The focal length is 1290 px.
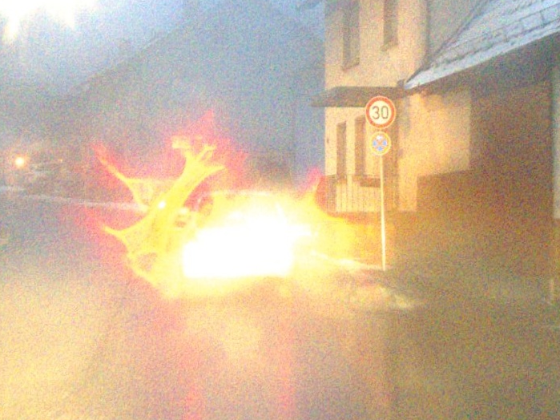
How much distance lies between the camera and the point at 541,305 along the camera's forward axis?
17535mm

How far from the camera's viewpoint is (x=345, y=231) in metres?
25.8

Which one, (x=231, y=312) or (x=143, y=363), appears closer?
(x=143, y=363)

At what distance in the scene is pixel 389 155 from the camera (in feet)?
80.8

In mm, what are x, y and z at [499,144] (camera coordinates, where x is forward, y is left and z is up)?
(20254, -3445, 974)

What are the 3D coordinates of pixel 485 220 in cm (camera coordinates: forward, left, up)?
(2074, -329, -16)

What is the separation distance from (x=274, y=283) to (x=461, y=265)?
597 centimetres

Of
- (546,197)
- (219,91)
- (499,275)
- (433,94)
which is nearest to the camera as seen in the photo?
(546,197)

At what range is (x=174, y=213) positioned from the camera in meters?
30.0

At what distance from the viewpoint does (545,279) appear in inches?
724

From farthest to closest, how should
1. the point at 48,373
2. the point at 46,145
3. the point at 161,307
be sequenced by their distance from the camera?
the point at 46,145, the point at 161,307, the point at 48,373

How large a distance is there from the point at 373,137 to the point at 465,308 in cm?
821

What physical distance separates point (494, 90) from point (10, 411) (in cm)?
1334

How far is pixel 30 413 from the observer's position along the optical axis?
28.9 ft

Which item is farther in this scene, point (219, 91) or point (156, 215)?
point (219, 91)

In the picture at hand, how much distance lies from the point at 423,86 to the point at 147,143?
41215 millimetres

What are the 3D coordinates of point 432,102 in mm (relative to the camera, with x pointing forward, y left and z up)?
(24156, -2855, 1903)

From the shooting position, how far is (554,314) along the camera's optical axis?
54.6 feet

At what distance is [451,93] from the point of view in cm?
2292

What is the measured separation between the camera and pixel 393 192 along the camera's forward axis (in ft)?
89.1

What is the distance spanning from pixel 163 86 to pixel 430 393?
141 feet

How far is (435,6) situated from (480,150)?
4.38 m

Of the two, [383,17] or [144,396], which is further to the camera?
[383,17]
